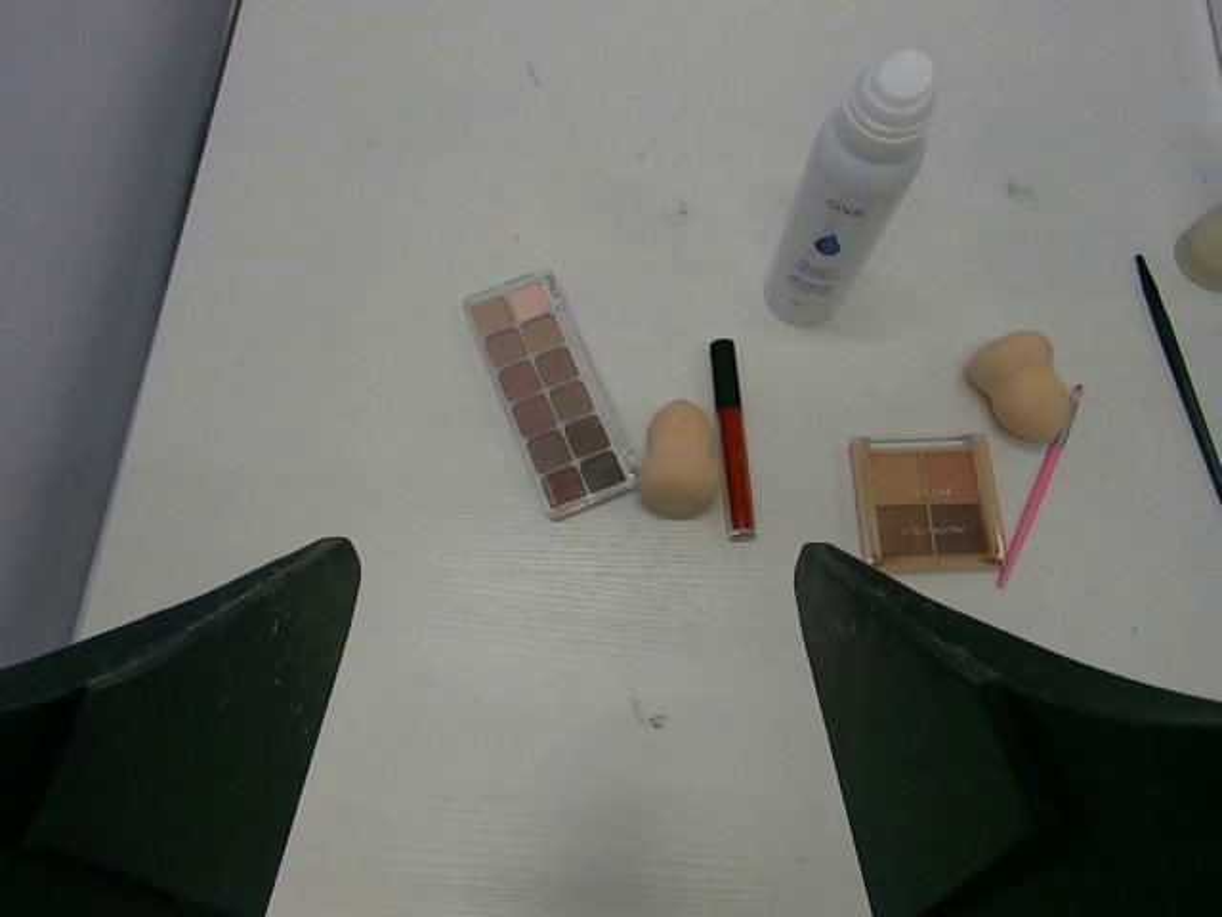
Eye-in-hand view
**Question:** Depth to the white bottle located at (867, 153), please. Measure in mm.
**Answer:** 274mm.

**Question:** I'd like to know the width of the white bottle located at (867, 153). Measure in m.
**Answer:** 0.039m.

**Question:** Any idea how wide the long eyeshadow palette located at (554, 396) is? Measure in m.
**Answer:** 0.051m.

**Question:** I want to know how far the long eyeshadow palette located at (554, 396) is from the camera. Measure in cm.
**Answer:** 38.6cm.

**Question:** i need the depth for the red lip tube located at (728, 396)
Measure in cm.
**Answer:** 37.7cm.

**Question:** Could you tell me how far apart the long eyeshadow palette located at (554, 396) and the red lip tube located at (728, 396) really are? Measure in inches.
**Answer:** 3.5in.

